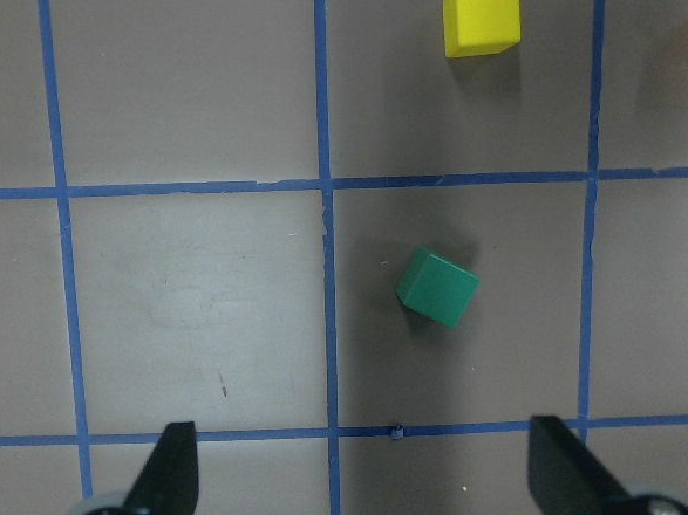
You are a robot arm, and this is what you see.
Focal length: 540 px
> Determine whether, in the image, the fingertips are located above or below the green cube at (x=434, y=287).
below
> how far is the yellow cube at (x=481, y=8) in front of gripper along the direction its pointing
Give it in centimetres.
29.2 cm
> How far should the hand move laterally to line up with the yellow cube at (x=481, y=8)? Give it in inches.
right: 4.5 in
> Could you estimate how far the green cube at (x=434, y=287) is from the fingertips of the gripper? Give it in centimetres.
30.4 cm
